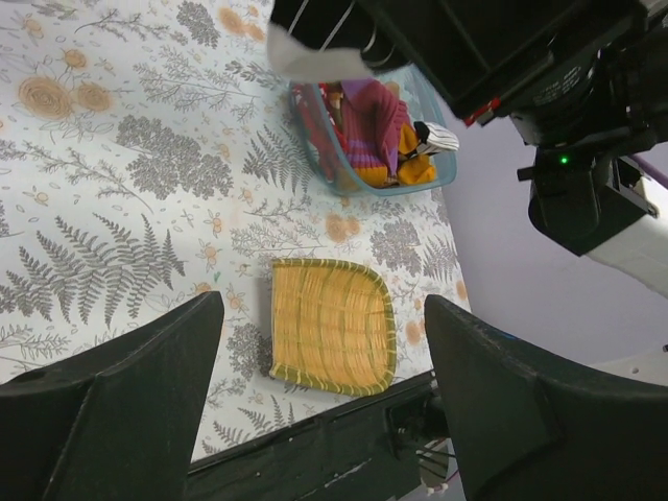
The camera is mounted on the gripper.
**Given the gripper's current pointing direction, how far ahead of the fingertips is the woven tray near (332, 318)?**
7.6 in along the approach axis.

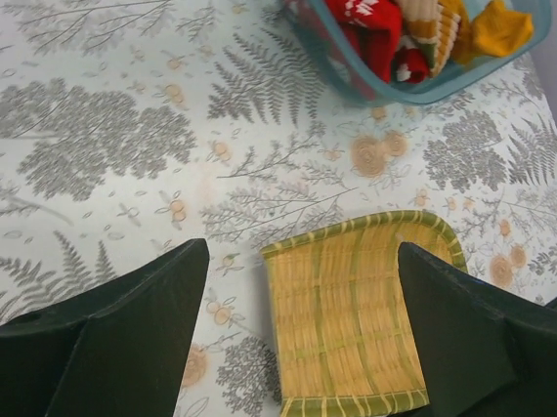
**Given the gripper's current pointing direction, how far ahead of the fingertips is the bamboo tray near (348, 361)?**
0.8 in along the approach axis.

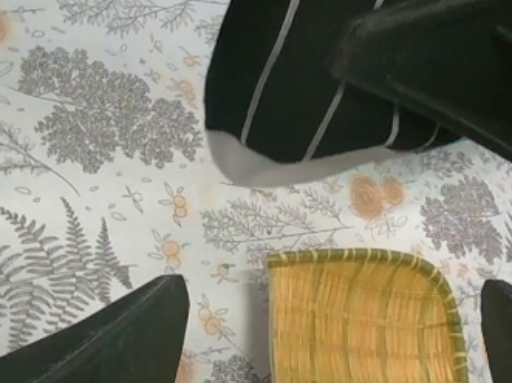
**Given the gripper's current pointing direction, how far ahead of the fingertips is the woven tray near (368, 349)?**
6.2 in along the approach axis.

